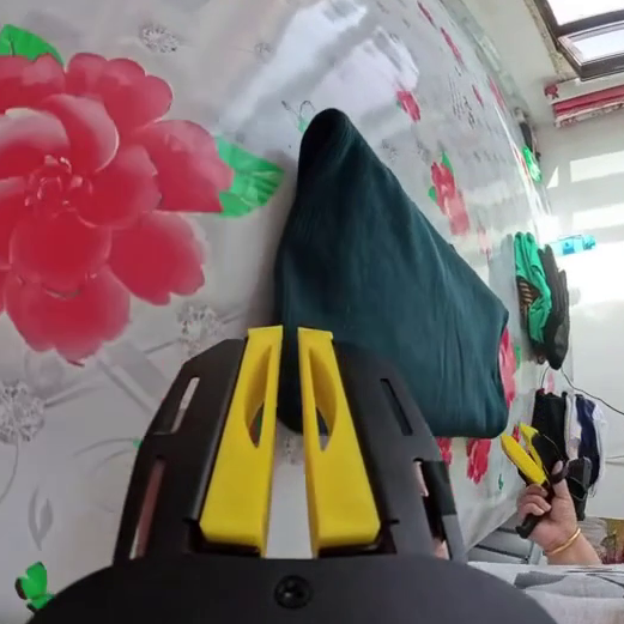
Q1. Report the depth value at the spot at pixel column 64, row 138. Give it in mm. Tell me briefly.
A1. The camera is 150 mm from the spot at pixel column 64, row 138.

Q2. the spot at pixel column 391, row 204 vs the spot at pixel column 76, row 403, which is further away
Tell me briefly.
A2. The spot at pixel column 391, row 204 is the farther one.

Q3. What distance is the spot at pixel column 453, row 168 from the camera at? Give it in mm. Tell me briefly.
A3. The depth is 566 mm.

Q4. Need depth of the spot at pixel column 49, row 248 from the camera. Give it in mm. Tell me briefly.
A4. I'd say 144 mm.

